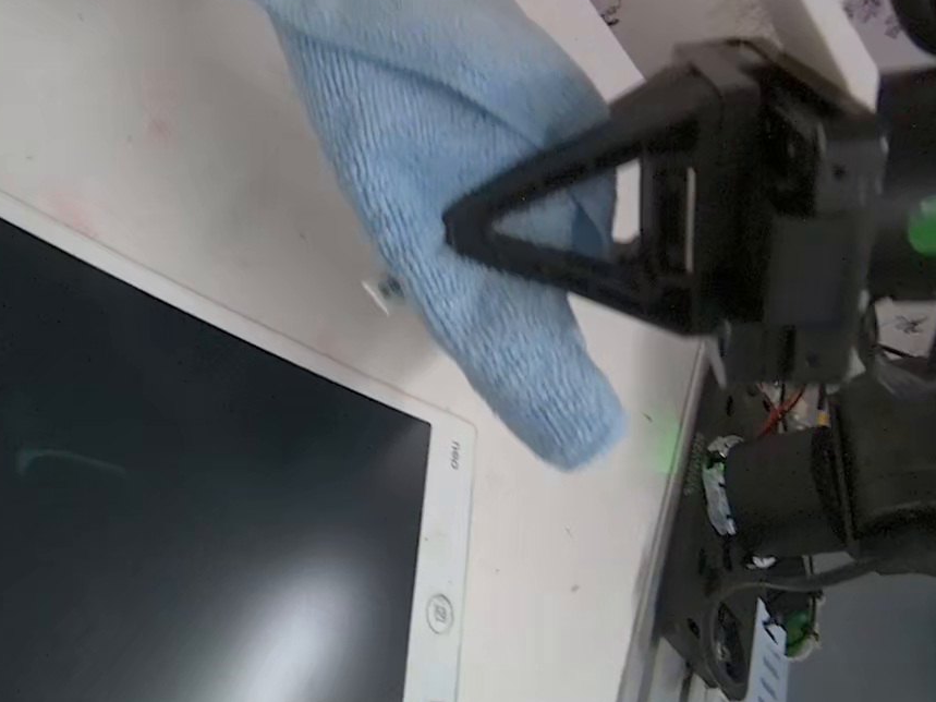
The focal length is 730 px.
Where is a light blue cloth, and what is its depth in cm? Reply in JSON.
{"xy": [440, 87], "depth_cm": 21.1}
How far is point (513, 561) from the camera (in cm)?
32.2
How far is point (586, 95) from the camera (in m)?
0.213
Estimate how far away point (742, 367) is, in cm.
19.1
